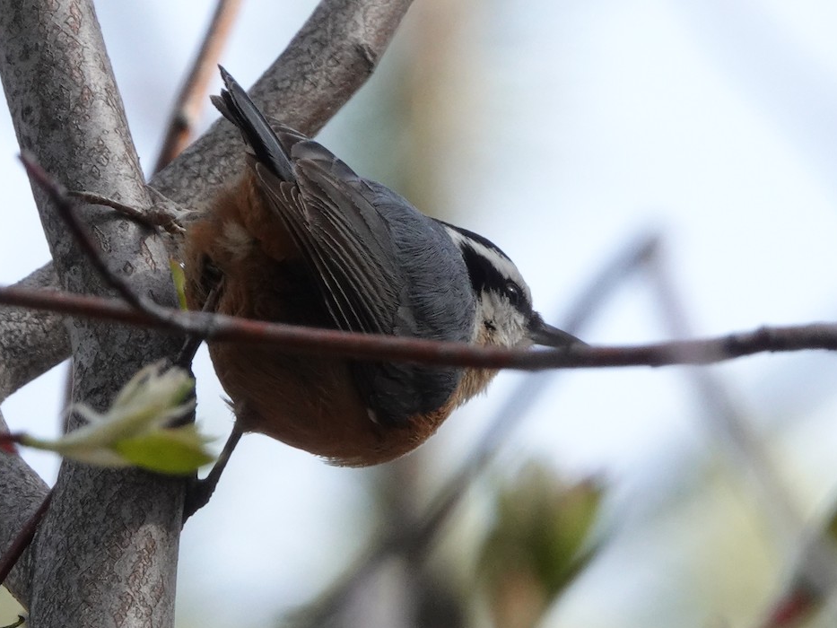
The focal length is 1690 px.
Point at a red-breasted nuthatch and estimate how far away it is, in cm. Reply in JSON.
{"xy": [345, 285], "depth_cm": 33.7}
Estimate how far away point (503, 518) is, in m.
0.235
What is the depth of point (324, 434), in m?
0.365
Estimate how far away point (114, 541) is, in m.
0.283
